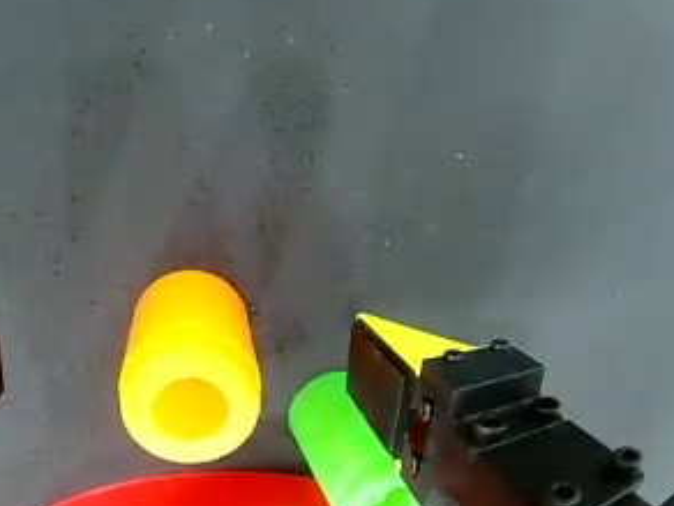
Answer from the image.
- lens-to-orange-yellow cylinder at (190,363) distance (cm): 8.1
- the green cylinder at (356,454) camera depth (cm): 10.8
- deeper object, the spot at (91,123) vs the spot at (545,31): spot at (545,31)
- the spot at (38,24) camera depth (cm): 10.5
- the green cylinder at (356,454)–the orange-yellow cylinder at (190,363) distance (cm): 4.9
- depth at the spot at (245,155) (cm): 12.9
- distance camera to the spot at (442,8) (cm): 14.0
